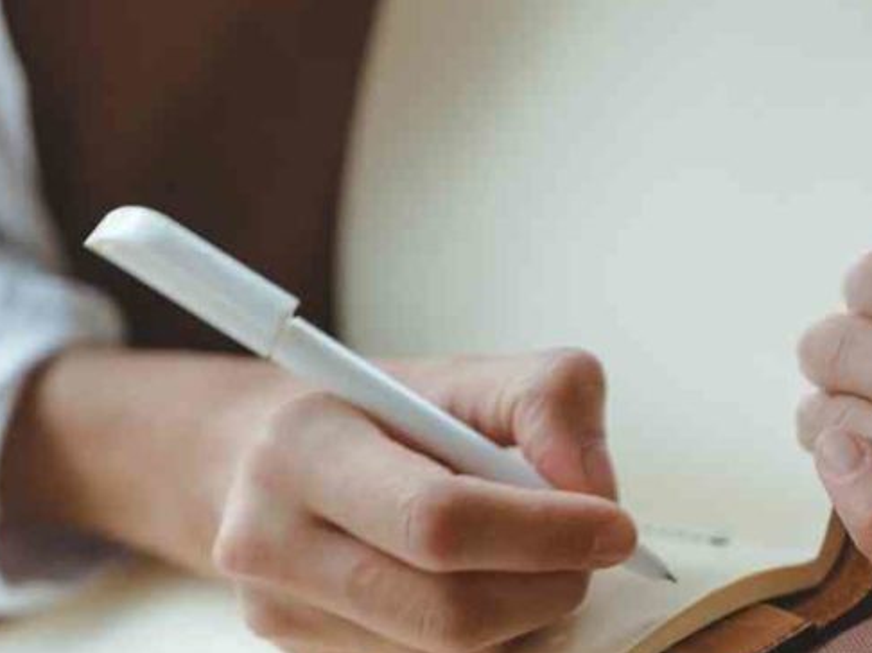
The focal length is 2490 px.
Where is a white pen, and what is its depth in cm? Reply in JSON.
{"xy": [305, 348], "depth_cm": 47.7}
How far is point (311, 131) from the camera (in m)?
0.679
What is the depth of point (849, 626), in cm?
48.0
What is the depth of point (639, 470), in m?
0.547
